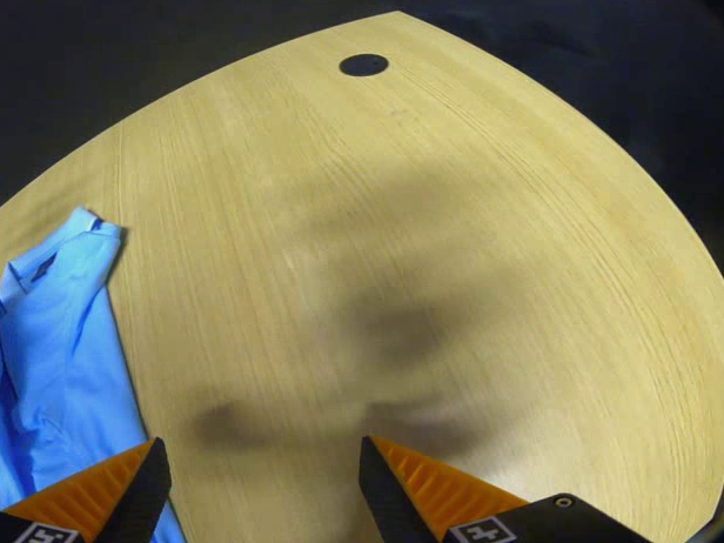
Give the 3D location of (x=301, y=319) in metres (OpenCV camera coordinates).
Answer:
(-0.037, 0.033, 0.228)

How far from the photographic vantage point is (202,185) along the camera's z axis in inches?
11.96

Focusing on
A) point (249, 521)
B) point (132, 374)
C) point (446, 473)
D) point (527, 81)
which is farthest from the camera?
point (527, 81)

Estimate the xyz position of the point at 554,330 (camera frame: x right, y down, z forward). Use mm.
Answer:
(116, 37, 201)

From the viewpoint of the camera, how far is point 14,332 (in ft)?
0.805

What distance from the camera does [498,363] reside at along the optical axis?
19.8 cm

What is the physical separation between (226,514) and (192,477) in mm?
35

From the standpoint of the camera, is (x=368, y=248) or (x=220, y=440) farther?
(x=368, y=248)

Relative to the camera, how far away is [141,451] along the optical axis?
0.363 ft

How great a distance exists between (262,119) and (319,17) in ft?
0.689

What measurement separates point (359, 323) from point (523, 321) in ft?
0.326

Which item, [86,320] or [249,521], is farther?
[86,320]

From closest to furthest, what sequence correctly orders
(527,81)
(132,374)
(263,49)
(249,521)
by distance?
(249,521), (132,374), (527,81), (263,49)

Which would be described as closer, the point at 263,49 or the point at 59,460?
the point at 59,460

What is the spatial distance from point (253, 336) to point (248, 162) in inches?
7.04

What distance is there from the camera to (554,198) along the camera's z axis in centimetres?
24.2

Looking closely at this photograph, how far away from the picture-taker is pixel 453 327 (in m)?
0.212

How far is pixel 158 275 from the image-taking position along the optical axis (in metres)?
0.263

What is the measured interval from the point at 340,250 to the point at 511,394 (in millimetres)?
147

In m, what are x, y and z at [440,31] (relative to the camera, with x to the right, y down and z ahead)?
(0.126, -0.338, 0.381)

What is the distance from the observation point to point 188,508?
0.172 metres

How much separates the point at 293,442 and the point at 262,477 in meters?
0.031

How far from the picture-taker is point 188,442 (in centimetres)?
19.5
